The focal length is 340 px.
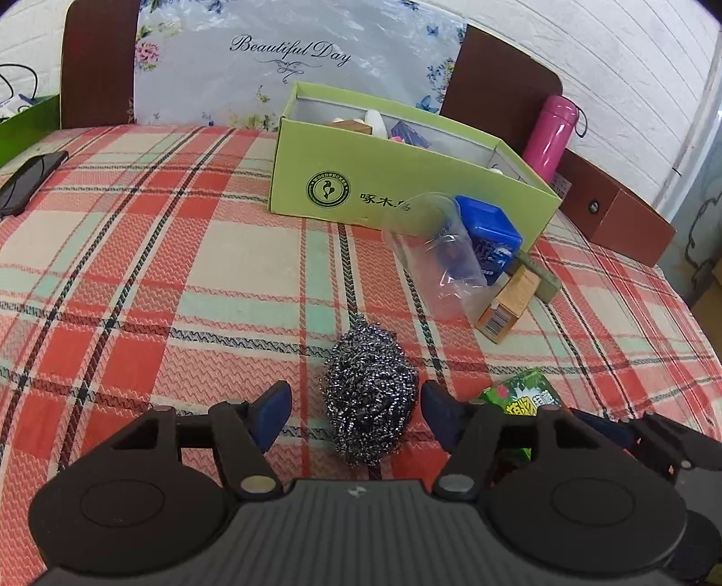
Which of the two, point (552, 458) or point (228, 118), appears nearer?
point (552, 458)

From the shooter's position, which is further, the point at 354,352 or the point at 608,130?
the point at 608,130

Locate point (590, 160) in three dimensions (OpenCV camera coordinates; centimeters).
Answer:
(49.9, -30.9, 53.8)

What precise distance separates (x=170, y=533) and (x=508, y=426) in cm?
9.2

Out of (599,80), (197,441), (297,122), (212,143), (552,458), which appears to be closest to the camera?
(552,458)

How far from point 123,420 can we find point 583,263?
52.6 centimetres

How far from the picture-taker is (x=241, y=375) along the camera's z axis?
16.7 cm

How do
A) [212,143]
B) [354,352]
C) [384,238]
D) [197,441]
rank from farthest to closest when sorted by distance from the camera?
[212,143] > [384,238] > [354,352] > [197,441]

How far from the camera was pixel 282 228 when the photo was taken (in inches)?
10.53

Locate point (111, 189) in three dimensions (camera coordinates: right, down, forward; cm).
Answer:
(-24.4, -11.6, 25.4)

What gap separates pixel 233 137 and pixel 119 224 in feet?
0.740

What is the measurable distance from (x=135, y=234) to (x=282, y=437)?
198mm

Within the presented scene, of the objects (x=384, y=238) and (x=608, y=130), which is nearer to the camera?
(x=384, y=238)

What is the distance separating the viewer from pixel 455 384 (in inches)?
7.84

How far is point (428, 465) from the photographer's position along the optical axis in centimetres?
15.6

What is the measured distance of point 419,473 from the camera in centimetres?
15.2

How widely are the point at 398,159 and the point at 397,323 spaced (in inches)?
5.15

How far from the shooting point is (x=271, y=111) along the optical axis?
43.0 cm

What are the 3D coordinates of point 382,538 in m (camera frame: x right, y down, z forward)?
(0.004, 0.039, 0.046)

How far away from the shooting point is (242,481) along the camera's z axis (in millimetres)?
60

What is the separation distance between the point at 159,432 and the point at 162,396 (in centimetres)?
8.1

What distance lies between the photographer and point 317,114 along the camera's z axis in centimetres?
34.9

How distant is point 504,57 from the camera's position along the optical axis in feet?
1.263
